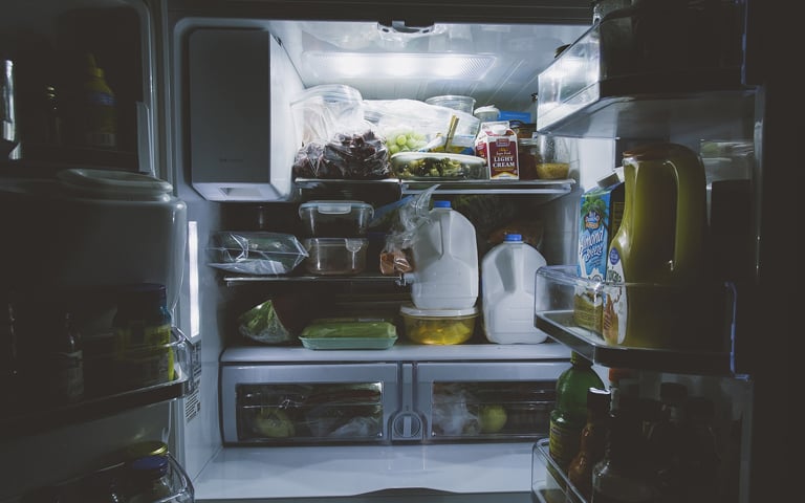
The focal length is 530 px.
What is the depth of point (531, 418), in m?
1.316
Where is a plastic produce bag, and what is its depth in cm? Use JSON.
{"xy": [417, 125], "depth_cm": 141.4}
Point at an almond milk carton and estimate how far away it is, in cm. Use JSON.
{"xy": [596, 245], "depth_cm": 77.5}
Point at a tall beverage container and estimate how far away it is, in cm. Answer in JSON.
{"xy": [510, 291], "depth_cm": 138.4}
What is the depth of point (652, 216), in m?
0.668
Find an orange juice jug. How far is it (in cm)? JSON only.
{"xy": [660, 254], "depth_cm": 66.4}
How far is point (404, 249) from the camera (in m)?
1.395
